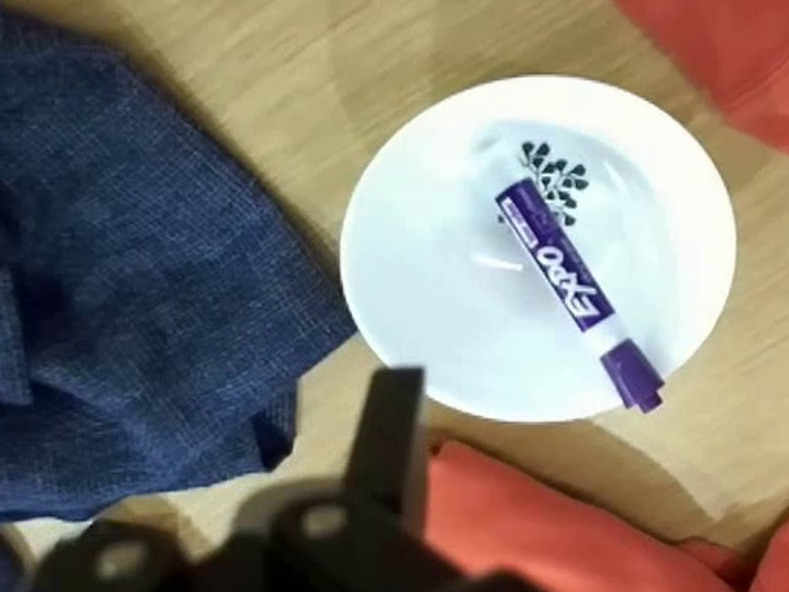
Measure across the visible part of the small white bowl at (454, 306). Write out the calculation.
Actual size ~ 14.9 cm
Edges: (340, 248), (735, 248)
Apparent size = 735 - 340 = 395 px
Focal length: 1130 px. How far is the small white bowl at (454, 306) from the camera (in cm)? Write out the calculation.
Distance = focal length * actual size / apparent size = 1130 * 14.9 / 395 = 42.6 cm
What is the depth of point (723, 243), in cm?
42.2
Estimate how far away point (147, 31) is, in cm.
43.6
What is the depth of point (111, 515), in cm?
56.4
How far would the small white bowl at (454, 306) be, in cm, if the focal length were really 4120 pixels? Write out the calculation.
Distance = focal length * actual size / apparent size = 4120 * 14.9 / 395 = 155.4 cm
